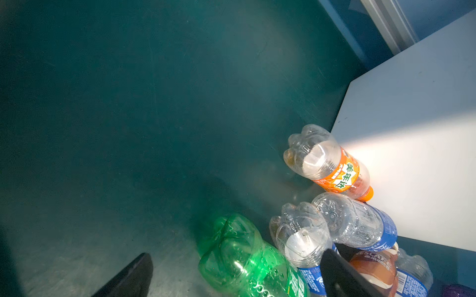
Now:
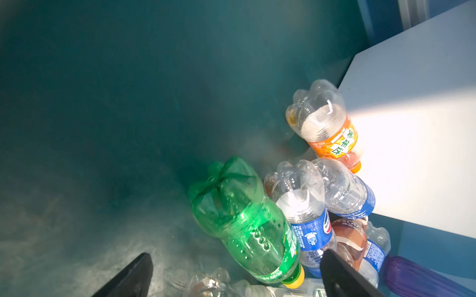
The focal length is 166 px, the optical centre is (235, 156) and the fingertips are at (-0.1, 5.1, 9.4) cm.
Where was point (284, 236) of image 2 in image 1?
[288, 287]
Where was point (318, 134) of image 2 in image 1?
[319, 172]
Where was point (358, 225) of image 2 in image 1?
[383, 257]
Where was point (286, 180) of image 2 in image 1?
[289, 224]
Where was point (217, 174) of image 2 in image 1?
[220, 232]
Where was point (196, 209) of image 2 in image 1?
[203, 269]
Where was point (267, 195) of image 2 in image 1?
[270, 242]
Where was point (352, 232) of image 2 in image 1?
[376, 266]
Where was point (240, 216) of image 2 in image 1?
[241, 273]
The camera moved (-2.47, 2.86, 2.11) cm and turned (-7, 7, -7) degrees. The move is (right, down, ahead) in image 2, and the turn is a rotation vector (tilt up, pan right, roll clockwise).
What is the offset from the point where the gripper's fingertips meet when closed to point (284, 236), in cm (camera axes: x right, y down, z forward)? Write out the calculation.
Match in image 1: (288, 287)
Lens distortion: small
Corrected for the turn = (288, 287) rotated by (7, -7, 7) degrees = (250, 258)
Parallax in x = 250 - 284 = -34 px
Pixels from centre = 250 - 235 = 15 px
Depth = (focal length * move right - pixels from centre * move ahead) / parallax = (166 * (-2.47) - 15 * 2.11) / (-34) = (-410.02 - 31.65) / (-34) = -441.67 / (-34) = 13.0 cm
Right of the camera ≈ 3.8 cm
Down from the camera ≈ 5.8 cm
From the fingertips = (right, down, depth) - fingertips = (3.8, 5.8, 13.0) - (-0.1, 5.1, 9.4) = (3.9, 0.7, 3.6) cm
Would the fingertips close on that exact spot? no
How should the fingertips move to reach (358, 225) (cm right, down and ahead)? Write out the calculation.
Match in image 1: (383, 257)
Lens distortion: small, but non-square pixels can throw off triangulation
Depth ≈ 26.0 cm
Right of the camera ≈ 19.2 cm
Down from the camera ≈ 9.9 cm
From the fingertips = (right, down, depth) - fingertips = (19.2, 9.9, 26.0) - (-0.1, 5.1, 9.4) = (19.3, 4.8, 16.6) cm
Would the fingertips close on that exact spot? no
